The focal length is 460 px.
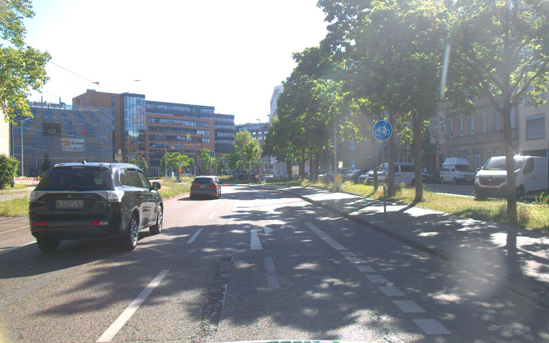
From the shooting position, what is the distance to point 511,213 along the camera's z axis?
1270 cm

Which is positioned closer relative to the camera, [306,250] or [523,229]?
[306,250]

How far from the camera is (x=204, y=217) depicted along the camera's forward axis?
55.4 feet

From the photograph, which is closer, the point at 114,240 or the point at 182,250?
the point at 114,240

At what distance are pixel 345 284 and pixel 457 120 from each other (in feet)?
161

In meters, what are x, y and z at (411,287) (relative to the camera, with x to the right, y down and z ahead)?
(1.85, 1.57, 6.43)

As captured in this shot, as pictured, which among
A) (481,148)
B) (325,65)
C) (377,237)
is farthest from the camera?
(481,148)

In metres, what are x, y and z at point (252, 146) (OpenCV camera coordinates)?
(-4.08, -3.36, 72.56)

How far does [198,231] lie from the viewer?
1294 centimetres

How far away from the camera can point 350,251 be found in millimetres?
9351

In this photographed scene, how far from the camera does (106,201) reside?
7762mm

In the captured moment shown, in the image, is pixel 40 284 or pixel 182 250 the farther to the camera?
pixel 182 250

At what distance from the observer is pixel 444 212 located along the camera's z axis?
15635 millimetres

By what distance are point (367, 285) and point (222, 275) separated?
2.21m

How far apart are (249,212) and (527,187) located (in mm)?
12166

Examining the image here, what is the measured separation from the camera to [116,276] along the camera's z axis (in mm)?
7018

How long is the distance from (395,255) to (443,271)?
4.93ft

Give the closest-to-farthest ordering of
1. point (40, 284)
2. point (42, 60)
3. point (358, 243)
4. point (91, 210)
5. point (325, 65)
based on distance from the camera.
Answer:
point (40, 284) → point (91, 210) → point (358, 243) → point (325, 65) → point (42, 60)

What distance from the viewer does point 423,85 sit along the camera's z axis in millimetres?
17993

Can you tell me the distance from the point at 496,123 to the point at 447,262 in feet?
132

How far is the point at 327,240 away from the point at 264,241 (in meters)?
1.52

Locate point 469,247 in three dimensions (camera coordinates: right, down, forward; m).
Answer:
(3.84, 1.50, 9.28)

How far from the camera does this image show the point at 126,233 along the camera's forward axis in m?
8.53
